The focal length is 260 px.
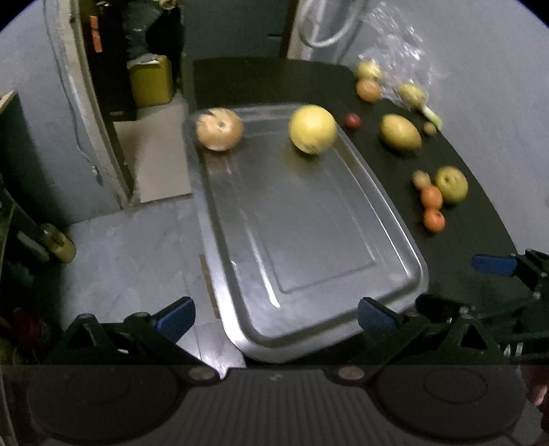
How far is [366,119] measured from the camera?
37.6 centimetres

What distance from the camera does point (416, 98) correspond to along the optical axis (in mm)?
406

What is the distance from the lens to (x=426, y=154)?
1.194ft

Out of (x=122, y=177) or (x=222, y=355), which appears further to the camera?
(x=122, y=177)

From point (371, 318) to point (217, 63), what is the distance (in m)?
0.505

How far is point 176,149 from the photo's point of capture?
125.9cm

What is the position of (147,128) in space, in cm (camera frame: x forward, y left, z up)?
(131.5, 79.6, 67.4)

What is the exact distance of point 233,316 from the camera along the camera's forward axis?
0.179 metres

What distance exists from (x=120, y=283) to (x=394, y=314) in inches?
41.60

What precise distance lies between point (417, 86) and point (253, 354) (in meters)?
0.556

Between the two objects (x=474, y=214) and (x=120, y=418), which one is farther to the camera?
(x=474, y=214)

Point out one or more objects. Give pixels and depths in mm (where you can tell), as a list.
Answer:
- green apple (451, 184): 267 mm
- small red fruit (352, 120): 332 mm
- metal tray (343, 302): 214 mm
- clear plastic bag (405, 58)
- tan round fruit (219, 128): 250 mm
- big yellow fruit (312, 128): 260 mm

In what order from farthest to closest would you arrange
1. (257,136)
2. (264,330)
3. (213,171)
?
(257,136) → (213,171) → (264,330)

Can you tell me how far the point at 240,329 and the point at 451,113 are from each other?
1.796ft

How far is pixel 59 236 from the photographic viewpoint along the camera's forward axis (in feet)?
2.596

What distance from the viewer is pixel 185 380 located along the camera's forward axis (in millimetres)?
54

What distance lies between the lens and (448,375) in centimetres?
4.8

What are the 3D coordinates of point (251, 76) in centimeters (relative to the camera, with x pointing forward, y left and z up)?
(39.0, 4.6, 29.1)
